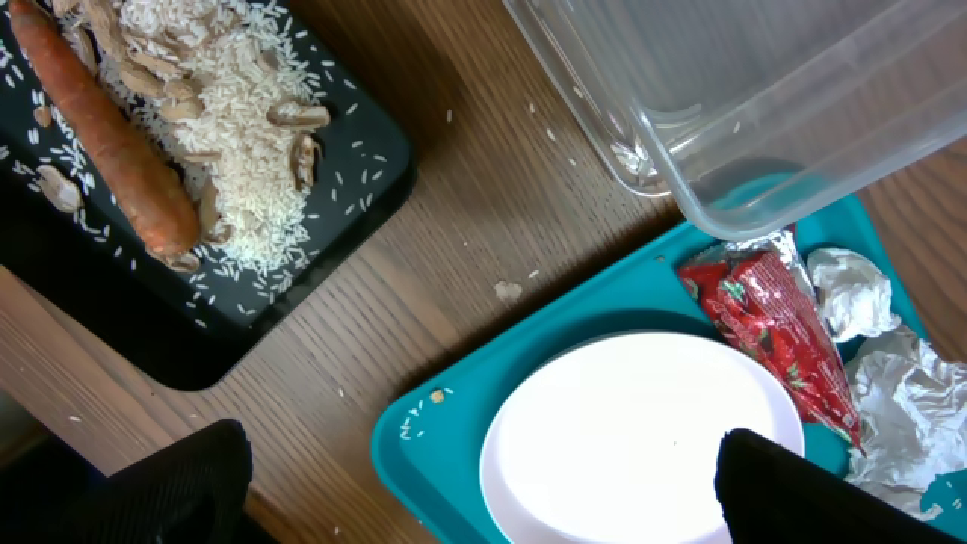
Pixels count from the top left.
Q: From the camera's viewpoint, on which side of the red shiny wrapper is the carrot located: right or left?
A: Left
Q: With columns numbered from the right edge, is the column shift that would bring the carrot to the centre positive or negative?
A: Negative
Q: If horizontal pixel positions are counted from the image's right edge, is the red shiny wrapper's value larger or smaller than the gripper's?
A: Smaller
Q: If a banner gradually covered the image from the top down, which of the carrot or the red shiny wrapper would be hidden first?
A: The carrot
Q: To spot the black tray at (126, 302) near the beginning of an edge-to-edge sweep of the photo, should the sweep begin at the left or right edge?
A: Left
